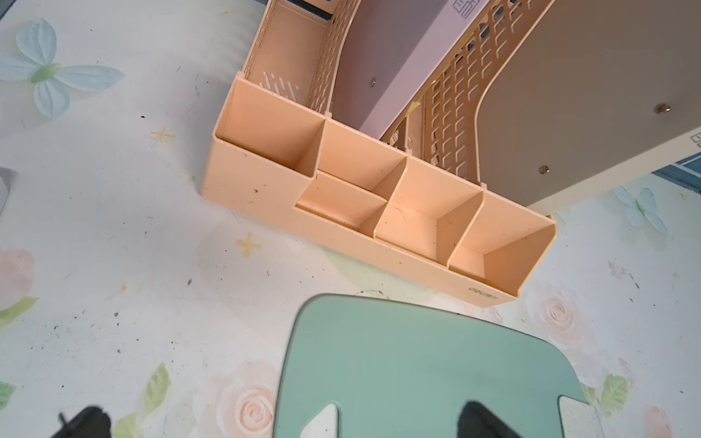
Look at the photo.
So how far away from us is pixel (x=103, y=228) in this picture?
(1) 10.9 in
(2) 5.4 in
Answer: 1
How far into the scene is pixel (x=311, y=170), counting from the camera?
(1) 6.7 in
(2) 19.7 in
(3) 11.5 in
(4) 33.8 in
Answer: 3
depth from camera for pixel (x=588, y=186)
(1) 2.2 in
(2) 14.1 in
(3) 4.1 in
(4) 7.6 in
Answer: 2
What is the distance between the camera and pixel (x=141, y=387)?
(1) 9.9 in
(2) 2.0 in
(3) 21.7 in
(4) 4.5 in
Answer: 1
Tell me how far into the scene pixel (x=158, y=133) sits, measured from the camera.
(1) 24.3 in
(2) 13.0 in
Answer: 2
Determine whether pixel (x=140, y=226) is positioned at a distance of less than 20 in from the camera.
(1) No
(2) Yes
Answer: 2
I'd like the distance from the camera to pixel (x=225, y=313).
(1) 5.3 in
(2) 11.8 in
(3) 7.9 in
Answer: 2
